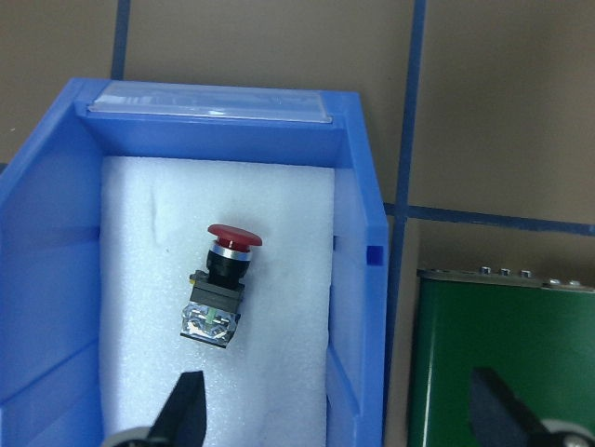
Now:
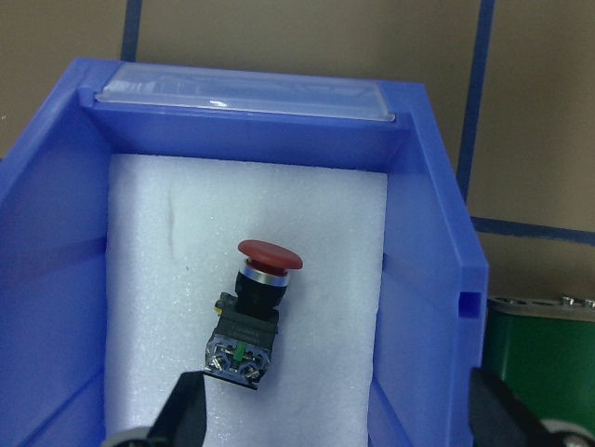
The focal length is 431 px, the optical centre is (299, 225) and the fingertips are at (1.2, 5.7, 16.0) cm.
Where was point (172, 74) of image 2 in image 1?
[152, 89]
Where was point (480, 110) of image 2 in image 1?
[415, 115]
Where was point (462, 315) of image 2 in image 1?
[369, 263]
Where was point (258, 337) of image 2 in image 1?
[225, 303]
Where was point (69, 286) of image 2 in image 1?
[68, 267]
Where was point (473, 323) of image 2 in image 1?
[378, 269]
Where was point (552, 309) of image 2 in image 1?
[472, 276]
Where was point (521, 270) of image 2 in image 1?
[457, 250]
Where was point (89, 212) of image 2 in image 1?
[84, 205]
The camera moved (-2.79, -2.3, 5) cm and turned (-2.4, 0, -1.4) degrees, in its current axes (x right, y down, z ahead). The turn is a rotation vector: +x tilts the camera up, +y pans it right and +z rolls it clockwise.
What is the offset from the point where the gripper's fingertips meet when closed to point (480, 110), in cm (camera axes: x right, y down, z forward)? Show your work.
Same point in image 1: (415, 115)
Lens distortion: small
With the camera's turn undone = (415, 115) rotated by (2.4, 0, 1.4) degrees = (419, 98)
Parallax in x = 419 - 480 = -61 px
Pixels from centre = 419 - 299 = 120 px
Depth = (focal length × move right - pixels from centre × move ahead) / parallax = (431 × (-2.79) - 120 × 5) / (-61) = (-1202.49 - 600) / (-61) = -1802.49 / (-61) = 29.5 cm
Right of the camera = (x - centre x) × depth / focal length = (480 - 299) × 29.5 / 431 = 12.4 cm
Down from the camera = (y - centre y) × depth / focal length = (110 - 225) × 29.5 / 431 = -7.9 cm
Offset = (right, down, depth) - fingertips = (12.4, -7.9, 29.5) - (1.2, 5.7, 16.0) = (11.2, -13.6, 13.5) cm
Between the fingers? no
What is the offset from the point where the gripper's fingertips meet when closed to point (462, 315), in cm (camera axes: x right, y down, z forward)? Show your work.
Same point in image 1: (369, 263)
Lens distortion: small
With the camera's turn undone = (369, 263) rotated by (2.4, 0, 1.4) degrees = (368, 247)
Parallax in x = 368 - 462 = -94 px
Pixels from centre = 368 - 299 = 69 px
Depth = (focal length × move right - pixels from centre × move ahead) / parallax = (431 × (-2.79) - 69 × 5) / (-94) = (-1202.49 - 345) / (-94) = -1547.49 / (-94) = 16.5 cm
Right of the camera = (x - centre x) × depth / focal length = (462 - 299) × 16.5 / 431 = 6.2 cm
Down from the camera = (y - centre y) × depth / focal length = (315 - 225) × 16.5 / 431 = 3.4 cm
Offset = (right, down, depth) - fingertips = (6.2, 3.4, 16.5) - (1.2, 5.7, 16.0) = (5.0, -2.3, 0.5) cm
Between the fingers? no
